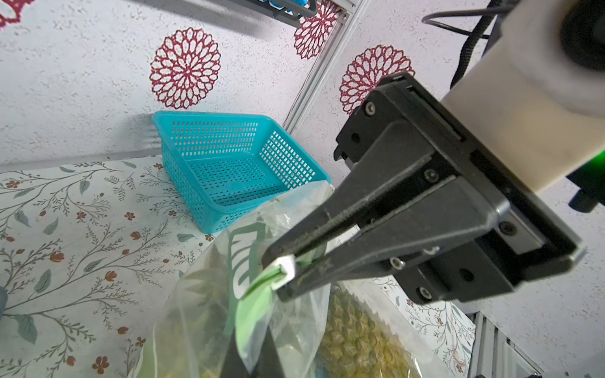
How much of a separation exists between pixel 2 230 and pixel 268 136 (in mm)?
566

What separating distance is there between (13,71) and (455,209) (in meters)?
0.522

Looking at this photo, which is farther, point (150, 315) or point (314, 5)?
point (314, 5)

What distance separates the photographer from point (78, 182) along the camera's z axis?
392 mm

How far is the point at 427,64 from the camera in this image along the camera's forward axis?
0.741 meters

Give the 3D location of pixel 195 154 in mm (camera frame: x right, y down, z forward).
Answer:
(-254, -74, 585)

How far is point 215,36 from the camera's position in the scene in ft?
1.641

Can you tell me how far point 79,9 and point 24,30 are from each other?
0.245ft

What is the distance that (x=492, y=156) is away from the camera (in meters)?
0.110

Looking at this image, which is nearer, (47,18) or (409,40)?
(47,18)

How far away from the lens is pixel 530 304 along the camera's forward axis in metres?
0.712

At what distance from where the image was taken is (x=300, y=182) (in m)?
0.695

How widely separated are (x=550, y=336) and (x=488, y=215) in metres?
0.840

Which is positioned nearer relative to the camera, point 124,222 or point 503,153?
point 503,153

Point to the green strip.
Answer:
[257,304]

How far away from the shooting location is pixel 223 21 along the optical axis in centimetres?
49.3

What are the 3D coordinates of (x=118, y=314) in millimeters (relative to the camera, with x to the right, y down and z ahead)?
(-236, 151, 304)

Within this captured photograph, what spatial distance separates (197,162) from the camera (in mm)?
586
